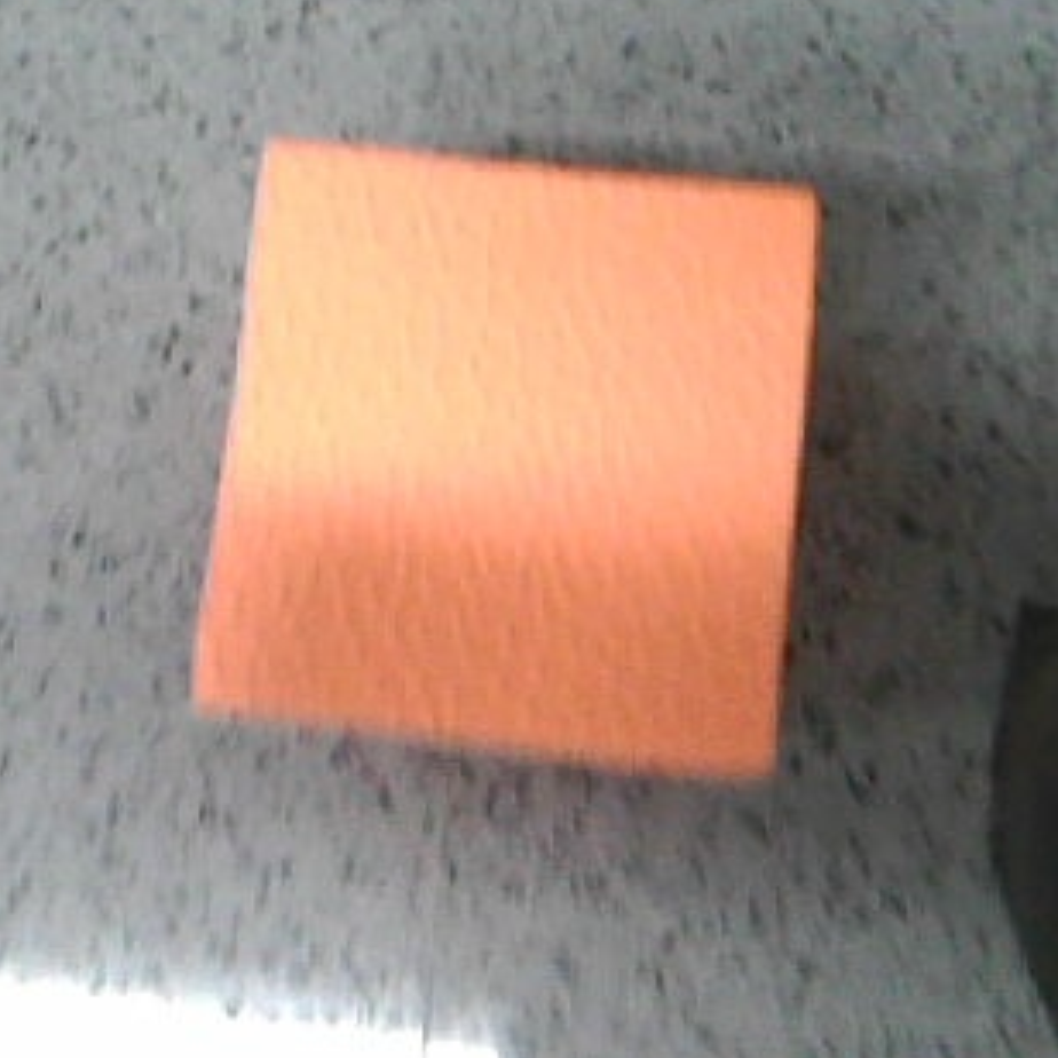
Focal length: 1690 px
The depth of the orange cube is eighteen centimetres.
The orange cube is roughly six centimetres across.
